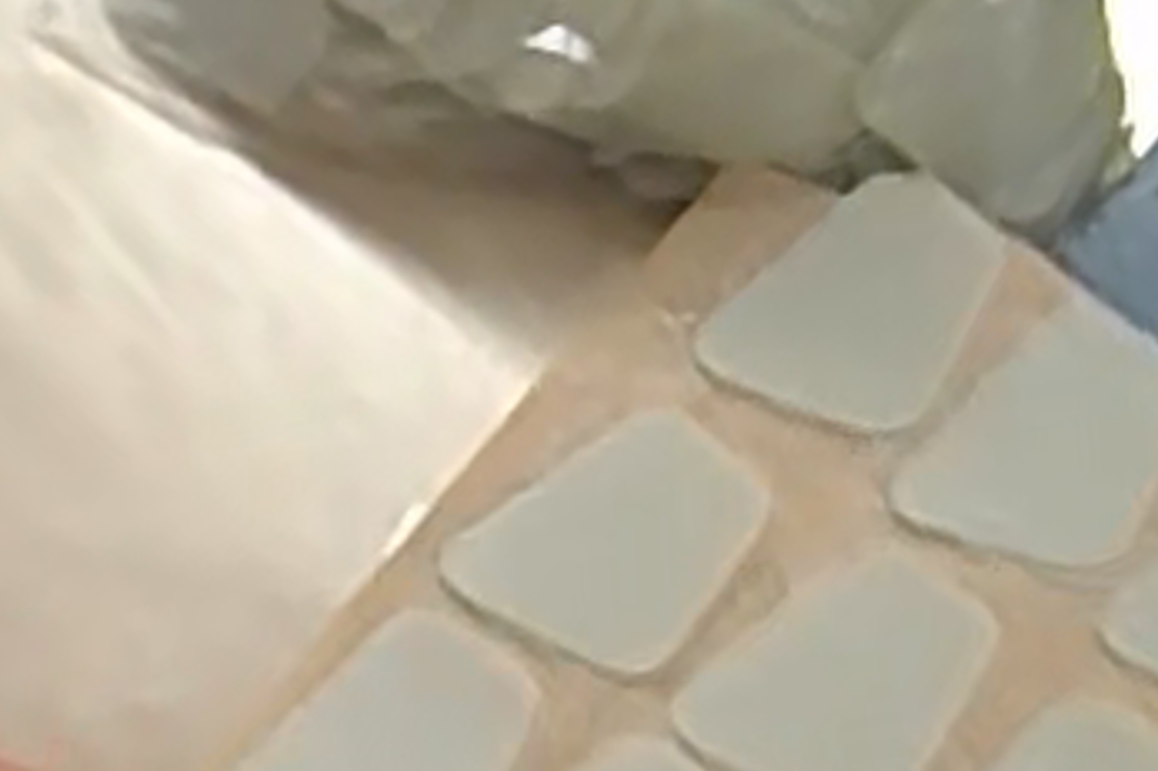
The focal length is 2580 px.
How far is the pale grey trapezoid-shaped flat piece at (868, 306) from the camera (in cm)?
44.9
